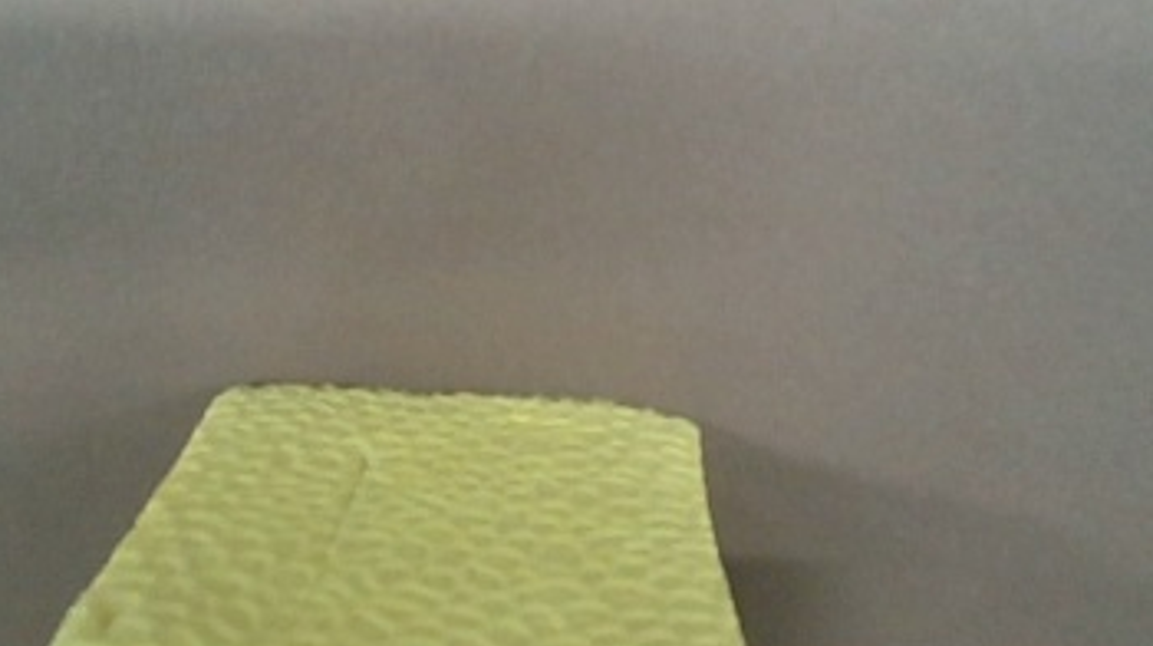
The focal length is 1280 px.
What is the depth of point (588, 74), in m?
0.146
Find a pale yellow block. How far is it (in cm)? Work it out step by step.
Position in the image: (380, 581)
Endpoints: (105, 572), (733, 608)
Span in pixels = sqrt((733 - 105)**2 + (608 - 572)**2) = 629 px
True span ~ 5.8 cm
Distance from the camera = focal length * true span / span in pixels = 1280 * 5.8 / 629 = 11.8 cm
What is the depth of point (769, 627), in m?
0.160
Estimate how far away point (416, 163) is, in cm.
15.0
